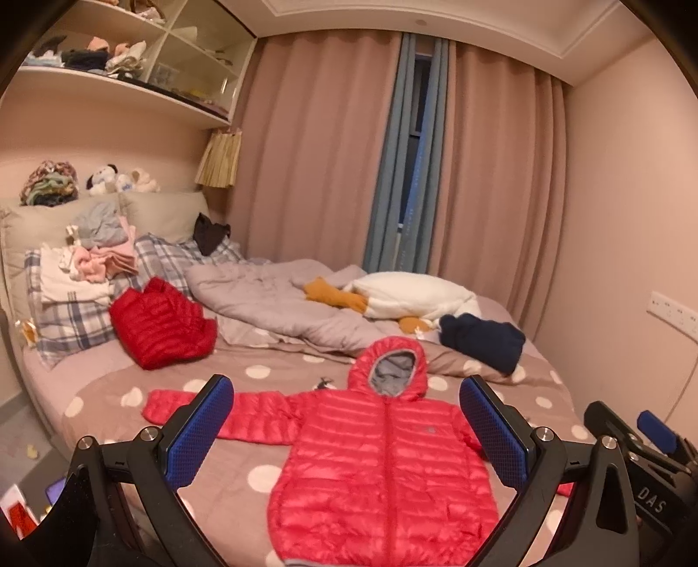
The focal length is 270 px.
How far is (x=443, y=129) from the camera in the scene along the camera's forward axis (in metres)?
1.290

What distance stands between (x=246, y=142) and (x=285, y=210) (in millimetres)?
592

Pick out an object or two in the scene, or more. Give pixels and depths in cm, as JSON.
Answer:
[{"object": "dark blue garment", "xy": [482, 340], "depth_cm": 81.6}, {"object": "bed", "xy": [279, 371], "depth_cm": 71.9}, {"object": "rumpled grey quilt", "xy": [279, 301], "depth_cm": 108.4}, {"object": "folded red jacket", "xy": [162, 327], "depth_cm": 64.4}]

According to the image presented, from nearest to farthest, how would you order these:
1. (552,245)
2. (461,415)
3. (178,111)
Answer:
(461,415) → (178,111) → (552,245)

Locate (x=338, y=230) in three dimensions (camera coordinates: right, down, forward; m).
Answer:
(-0.061, -0.419, 1.612)

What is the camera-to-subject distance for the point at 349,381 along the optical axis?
2.332 ft

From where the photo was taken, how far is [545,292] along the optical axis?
4.629 ft

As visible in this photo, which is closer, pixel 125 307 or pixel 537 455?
pixel 537 455

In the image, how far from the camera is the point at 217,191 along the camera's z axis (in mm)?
1655

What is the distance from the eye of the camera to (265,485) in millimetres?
369

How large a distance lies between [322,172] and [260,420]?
146.1cm

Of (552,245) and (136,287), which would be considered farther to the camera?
(552,245)

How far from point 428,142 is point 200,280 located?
1412 millimetres

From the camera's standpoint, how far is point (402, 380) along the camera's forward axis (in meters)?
0.724

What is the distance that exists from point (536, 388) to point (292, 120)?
1.929 m

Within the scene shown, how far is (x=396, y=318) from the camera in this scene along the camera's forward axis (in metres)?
1.017

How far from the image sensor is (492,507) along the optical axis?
0.321m

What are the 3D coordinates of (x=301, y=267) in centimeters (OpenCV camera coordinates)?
(-26.4, -18.0, 149.2)
